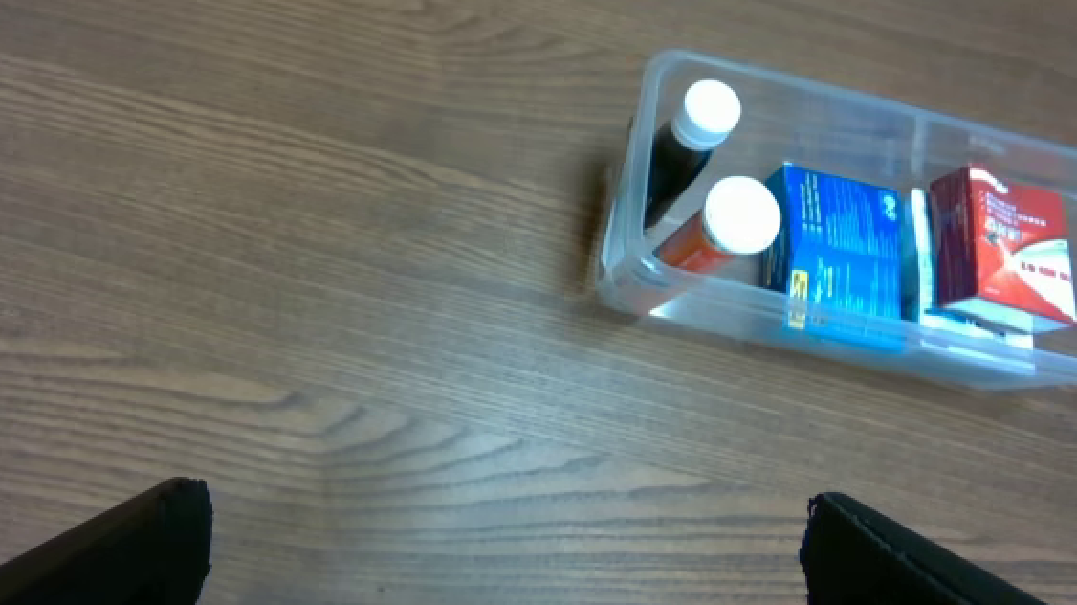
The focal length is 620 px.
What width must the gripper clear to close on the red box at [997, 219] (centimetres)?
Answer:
7.6 cm.
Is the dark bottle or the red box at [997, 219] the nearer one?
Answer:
The dark bottle.
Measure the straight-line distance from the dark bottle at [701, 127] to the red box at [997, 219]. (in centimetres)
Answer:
20.8 cm.
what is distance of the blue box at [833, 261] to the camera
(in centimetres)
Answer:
38.3 cm.
